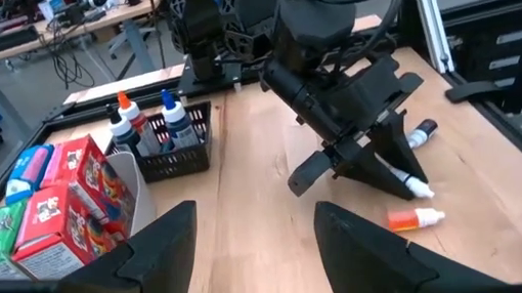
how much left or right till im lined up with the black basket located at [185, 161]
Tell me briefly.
Just about 6.8 cm left.
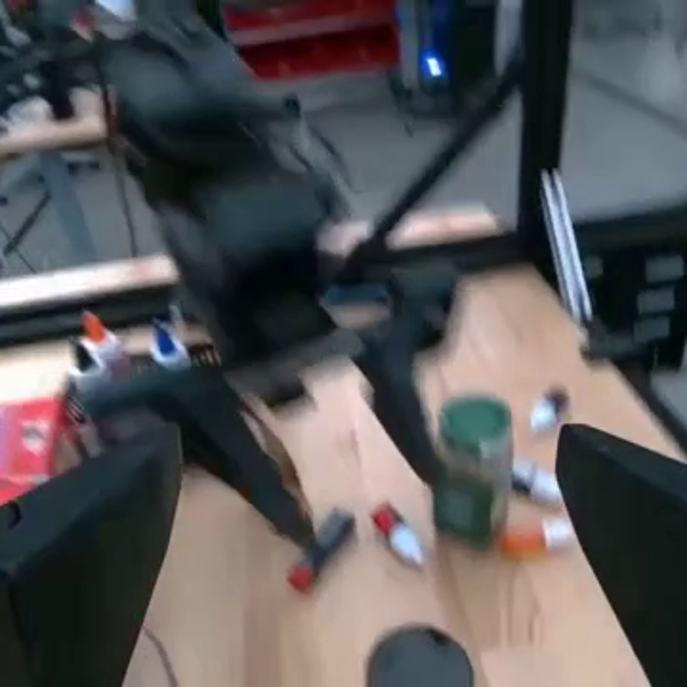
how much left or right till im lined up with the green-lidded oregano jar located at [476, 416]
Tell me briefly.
Just about 8.6 cm right.
